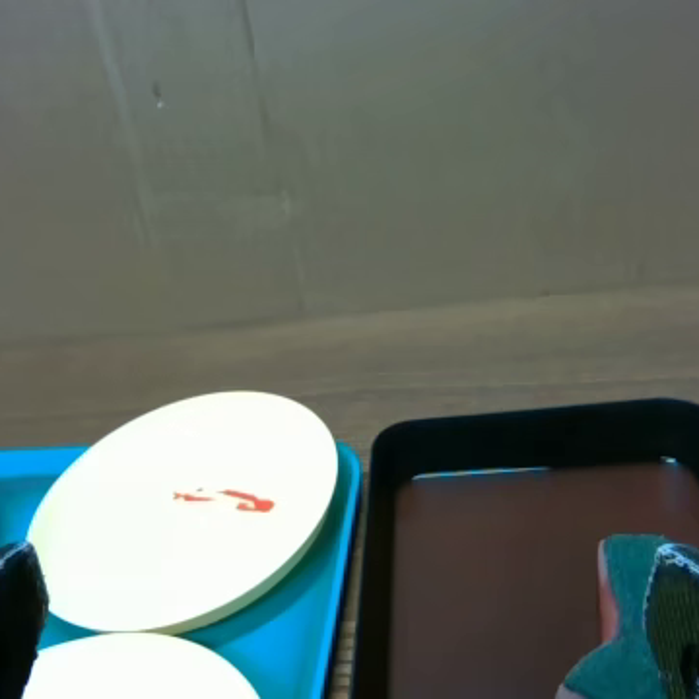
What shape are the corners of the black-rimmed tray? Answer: Its corners are rounded.
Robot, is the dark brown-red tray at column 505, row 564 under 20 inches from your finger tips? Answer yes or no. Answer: Yes.
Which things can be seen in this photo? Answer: Two white round plate-like objects, a blue tray, a dark tray, and parts of the gripper's fingers are in view on a surface by a grey wall.
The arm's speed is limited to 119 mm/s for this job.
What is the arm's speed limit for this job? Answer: The speed limit is 119 mm/s.
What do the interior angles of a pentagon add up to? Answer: 540 degrees
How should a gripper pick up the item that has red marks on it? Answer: It should grip it gently by the rim and keep it level while lifting.
